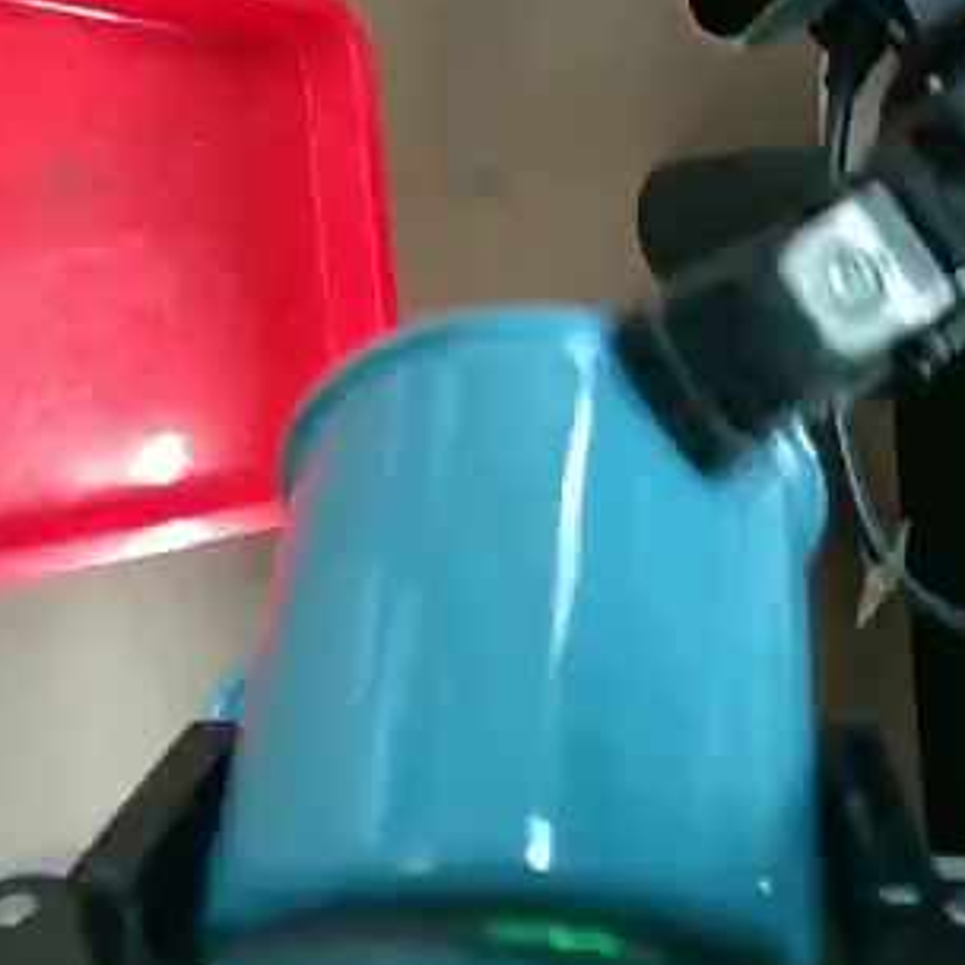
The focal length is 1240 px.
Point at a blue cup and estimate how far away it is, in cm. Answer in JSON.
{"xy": [519, 855], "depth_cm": 10.9}
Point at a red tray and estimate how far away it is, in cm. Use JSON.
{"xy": [4, 207], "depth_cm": 50.3}
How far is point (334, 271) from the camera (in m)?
0.63
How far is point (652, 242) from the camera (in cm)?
87.7
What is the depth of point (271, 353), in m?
0.61
